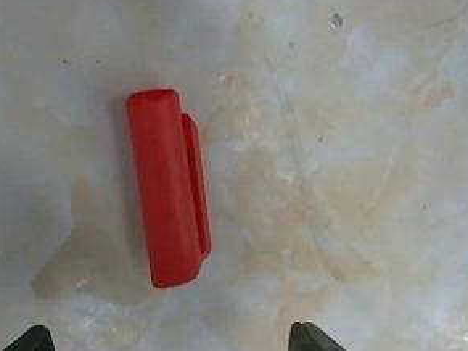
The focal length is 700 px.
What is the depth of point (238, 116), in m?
0.151
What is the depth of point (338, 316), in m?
0.174
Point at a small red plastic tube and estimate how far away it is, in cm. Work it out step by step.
Location: (168, 155)
Endpoints: (158, 89), (184, 282)
Span in the image = √((184 − 158)² + (282 − 89)²) = 195 px
Actual span ≈ 4.1 cm
Distance = focal length × actual span ÷ span in the image = 700 × 4.1 ÷ 195 = 14.7 cm
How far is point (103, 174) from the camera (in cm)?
15.3
